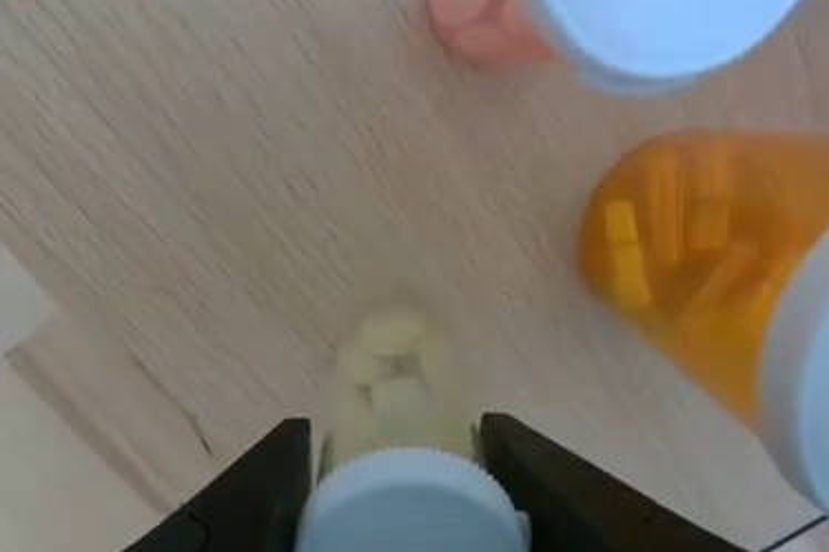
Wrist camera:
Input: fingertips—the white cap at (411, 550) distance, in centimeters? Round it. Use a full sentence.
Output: The distance from the fingertips to the white cap at (411, 550) is 3 cm.
